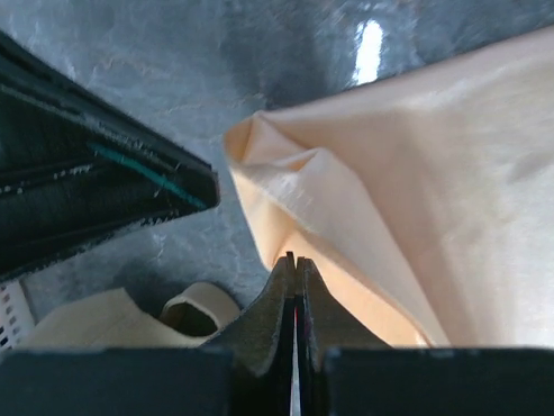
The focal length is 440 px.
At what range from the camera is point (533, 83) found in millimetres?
125

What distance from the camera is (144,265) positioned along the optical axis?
28.1 cm

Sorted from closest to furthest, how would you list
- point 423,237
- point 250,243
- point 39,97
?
point 39,97
point 423,237
point 250,243

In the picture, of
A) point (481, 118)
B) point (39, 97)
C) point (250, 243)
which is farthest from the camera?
point (250, 243)

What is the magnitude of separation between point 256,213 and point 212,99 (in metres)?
0.06

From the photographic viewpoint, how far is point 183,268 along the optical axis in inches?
10.28

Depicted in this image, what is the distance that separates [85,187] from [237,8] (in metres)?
0.10

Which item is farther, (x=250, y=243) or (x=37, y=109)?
(x=250, y=243)

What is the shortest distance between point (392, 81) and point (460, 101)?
0.03m

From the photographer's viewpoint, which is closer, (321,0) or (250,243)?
(321,0)

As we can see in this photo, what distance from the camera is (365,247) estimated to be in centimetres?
15.4

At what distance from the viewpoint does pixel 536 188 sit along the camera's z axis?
13.7 cm

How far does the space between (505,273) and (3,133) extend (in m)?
0.16

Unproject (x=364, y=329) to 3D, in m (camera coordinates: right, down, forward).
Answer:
(0.018, 0.024, 0.087)

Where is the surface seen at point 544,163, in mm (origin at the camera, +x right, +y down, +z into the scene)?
(84, -14, 133)

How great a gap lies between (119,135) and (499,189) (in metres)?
0.12

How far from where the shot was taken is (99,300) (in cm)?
27.0

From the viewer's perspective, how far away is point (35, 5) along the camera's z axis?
9.19 inches

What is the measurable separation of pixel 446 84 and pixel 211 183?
8.2cm

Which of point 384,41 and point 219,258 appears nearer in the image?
point 384,41

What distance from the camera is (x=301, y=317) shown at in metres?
0.10

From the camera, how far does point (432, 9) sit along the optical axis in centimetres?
13.9

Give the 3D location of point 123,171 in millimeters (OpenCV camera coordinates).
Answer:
(-44, -11, 130)
